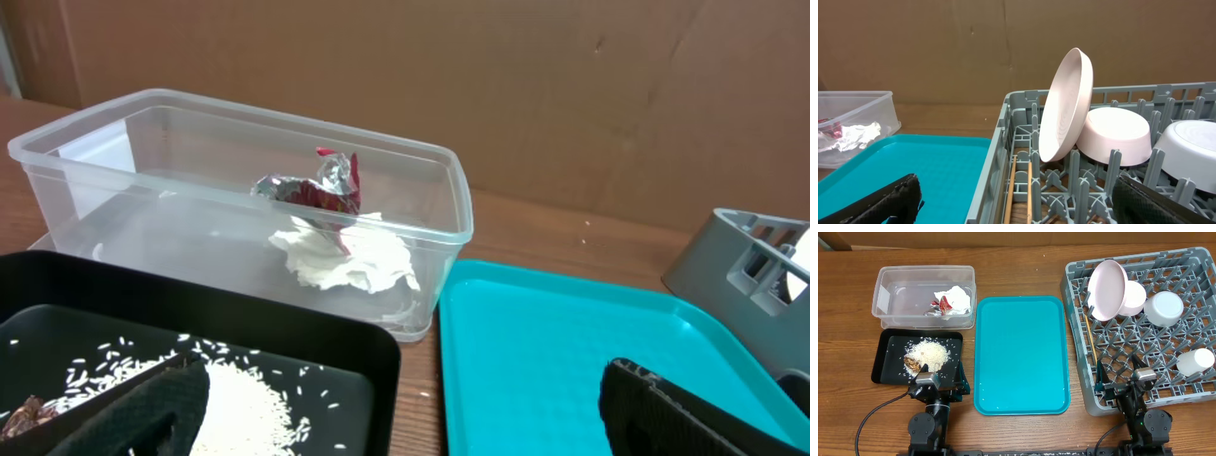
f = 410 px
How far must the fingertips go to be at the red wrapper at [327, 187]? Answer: Right now, the red wrapper at [327, 187] is 0.177 metres from the gripper tips.
